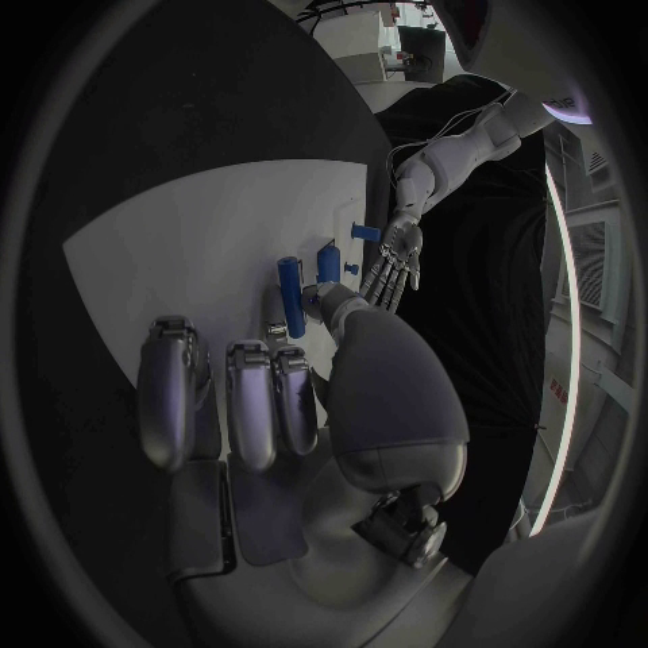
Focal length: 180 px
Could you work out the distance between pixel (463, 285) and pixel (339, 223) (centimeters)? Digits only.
65.2
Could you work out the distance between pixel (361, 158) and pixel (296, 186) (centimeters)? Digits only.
21.7
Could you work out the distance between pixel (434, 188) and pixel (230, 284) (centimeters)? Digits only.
47.5
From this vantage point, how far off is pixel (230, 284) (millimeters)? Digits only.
111
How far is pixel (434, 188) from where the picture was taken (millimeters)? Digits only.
342
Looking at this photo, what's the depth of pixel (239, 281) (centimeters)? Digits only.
11.8
